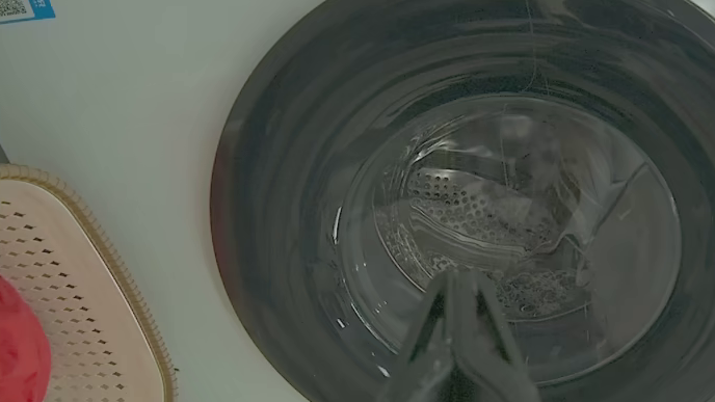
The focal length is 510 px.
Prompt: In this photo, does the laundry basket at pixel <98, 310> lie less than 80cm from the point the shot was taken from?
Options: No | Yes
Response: Yes

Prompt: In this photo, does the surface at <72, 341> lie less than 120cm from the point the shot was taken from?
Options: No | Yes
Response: Yes

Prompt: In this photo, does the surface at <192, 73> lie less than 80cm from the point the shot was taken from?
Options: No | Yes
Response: Yes

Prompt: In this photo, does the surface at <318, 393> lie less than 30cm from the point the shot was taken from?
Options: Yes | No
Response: No

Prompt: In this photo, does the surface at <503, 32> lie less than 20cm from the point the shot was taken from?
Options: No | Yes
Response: No

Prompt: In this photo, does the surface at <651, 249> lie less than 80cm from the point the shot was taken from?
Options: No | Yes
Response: Yes

